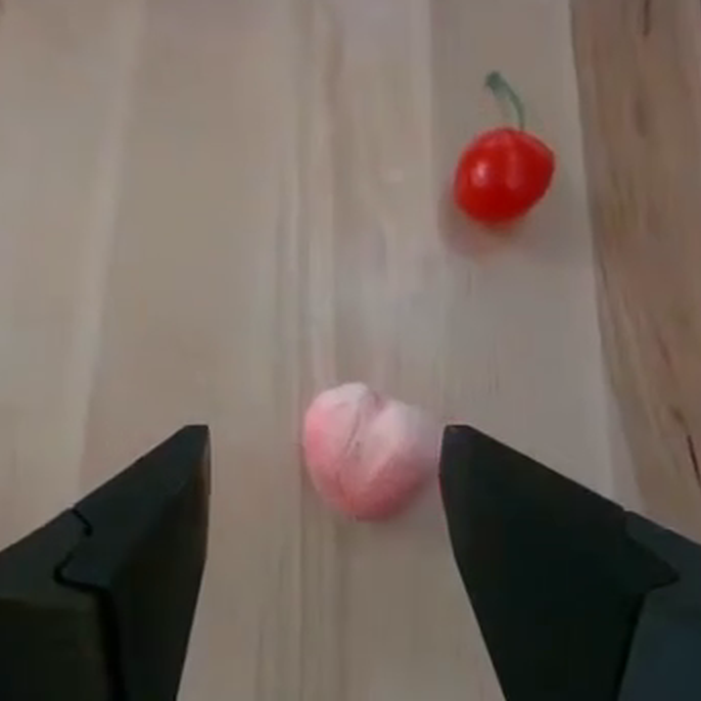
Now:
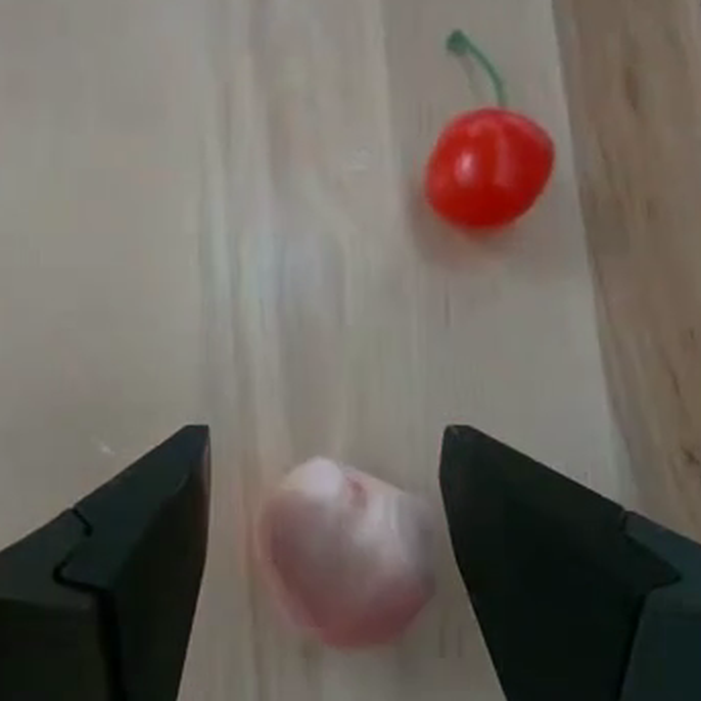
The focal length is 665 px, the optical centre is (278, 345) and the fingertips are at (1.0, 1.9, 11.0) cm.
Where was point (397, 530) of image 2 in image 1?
[405, 427]
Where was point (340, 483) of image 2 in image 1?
[364, 393]
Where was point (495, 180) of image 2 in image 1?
[505, 184]
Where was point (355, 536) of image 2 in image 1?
[372, 426]
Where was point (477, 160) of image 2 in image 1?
[490, 168]
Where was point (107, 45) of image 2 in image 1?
[218, 86]
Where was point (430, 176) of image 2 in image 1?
[456, 181]
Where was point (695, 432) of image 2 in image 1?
[682, 394]
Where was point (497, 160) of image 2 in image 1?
[507, 168]
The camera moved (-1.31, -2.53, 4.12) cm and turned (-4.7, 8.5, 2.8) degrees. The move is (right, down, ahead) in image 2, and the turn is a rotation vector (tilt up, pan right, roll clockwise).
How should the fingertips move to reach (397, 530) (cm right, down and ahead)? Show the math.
Match in image 1: (405, 427)
Lens distortion: small
With the camera's turn undone = (405, 427) rotated by (4.7, -8.5, -2.8) degrees = (307, 367)
Shift in y = 367 − 530 = -163 px
Pixels from centre = 367 − 345 = 22 px
Depth = (focal length × move down − pixels from centre × move ahead) / shift = (665 × (-2.53) − 22 × 4.12) / (-163) = (-1682.45 − 90.64) / (-163) = -1773.09 / (-163) = 10.9 cm
Right of the camera = (x − centre x) × depth / focal length = (397 − 278) × 10.9 / 665 = 2.0 cm
Down from the camera = (y − centre y) × depth / focal length = (530 − 345) × 10.9 / 665 = 3.0 cm
From the fingertips = (right, down, depth) − fingertips = (2.0, 3.0, 10.9) − (1.0, 1.9, 11.0) = (1.0, 1.1, -0.1) cm
Between the fingers? maybe
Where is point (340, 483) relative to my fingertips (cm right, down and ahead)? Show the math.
Match in image 1: (364, 393)
Lens distortion: small
With the camera's turn undone = (364, 393) rotated by (4.7, -8.5, -2.8) degrees = (266, 336)
Shift in y = 336 − 483 = -147 px
Pixels from centre = 336 − 345 = -9 px
Depth = (focal length × move down − pixels from centre × move ahead) / shift = (665 × (-2.53) − (-9) × 4.12) / (-147) = (-1682.45 − (-37.08)) / (-147) = -1645.37 / (-147) = 11.2 cm
Right of the camera = (x − centre x) × depth / focal length = (340 − 278) × 11.2 / 665 = 1.0 cm
Down from the camera = (y − centre y) × depth / focal length = (483 − 345) × 11.2 / 665 = 2.3 cm
From the fingertips = (right, down, depth) − fingertips = (1.0, 2.3, 11.2) − (1.0, 1.9, 11.0) = (0.0, 0.4, 0.2) cm
Between the fingers? yes
